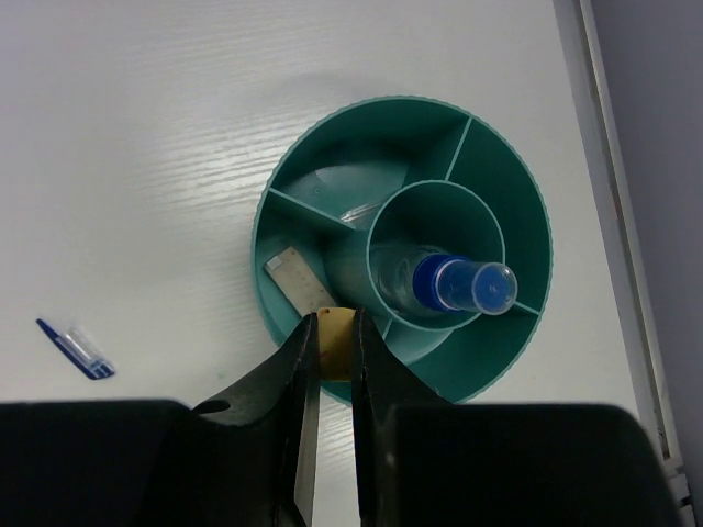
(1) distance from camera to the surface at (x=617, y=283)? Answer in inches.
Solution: roughly 14.1 in
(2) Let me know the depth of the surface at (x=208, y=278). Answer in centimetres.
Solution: roughly 26.9 cm
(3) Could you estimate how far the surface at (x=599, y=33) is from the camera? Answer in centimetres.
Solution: roughly 36.6 cm
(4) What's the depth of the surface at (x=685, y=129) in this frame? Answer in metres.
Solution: roughly 0.323 m
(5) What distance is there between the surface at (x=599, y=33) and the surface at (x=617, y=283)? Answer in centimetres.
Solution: roughly 21.4 cm
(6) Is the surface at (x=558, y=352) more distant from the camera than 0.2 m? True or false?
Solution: true
